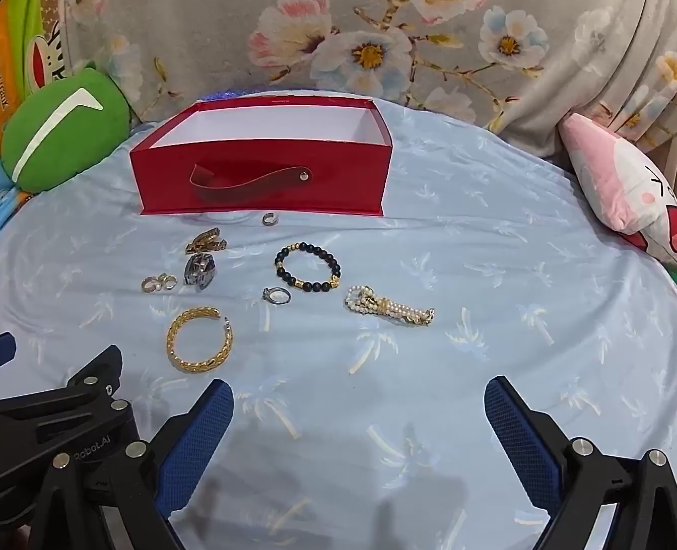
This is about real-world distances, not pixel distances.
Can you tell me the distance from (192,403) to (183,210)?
0.869ft

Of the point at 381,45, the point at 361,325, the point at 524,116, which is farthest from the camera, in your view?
the point at 524,116

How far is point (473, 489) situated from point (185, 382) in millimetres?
218

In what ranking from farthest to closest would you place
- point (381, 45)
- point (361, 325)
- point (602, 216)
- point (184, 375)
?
1. point (381, 45)
2. point (602, 216)
3. point (361, 325)
4. point (184, 375)

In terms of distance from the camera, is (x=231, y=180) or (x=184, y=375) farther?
(x=231, y=180)

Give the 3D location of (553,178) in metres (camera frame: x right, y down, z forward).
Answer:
(0.470, -0.226, 0.551)

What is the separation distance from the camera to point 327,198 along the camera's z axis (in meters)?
0.367

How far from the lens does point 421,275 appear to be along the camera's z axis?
0.304 metres

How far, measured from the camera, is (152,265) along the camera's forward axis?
293 mm

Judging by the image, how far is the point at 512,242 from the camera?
366 mm

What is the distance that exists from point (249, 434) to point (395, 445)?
0.320 feet

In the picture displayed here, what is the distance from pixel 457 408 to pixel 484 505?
77mm

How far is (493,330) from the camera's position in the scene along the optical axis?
25.6cm

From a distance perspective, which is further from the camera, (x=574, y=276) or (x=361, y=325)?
(x=574, y=276)

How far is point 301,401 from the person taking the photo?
20.2 cm

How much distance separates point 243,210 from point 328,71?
43.5 centimetres

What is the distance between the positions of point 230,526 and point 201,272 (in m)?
0.215

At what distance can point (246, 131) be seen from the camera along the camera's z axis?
20.66 inches

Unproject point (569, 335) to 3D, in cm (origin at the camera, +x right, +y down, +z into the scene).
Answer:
(23.7, 5.9, 25.4)

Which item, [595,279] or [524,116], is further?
[524,116]

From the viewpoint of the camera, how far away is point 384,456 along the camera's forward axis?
176mm

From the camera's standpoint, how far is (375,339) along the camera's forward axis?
0.801 ft

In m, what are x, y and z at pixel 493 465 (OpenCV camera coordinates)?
(0.106, 0.131, 0.167)
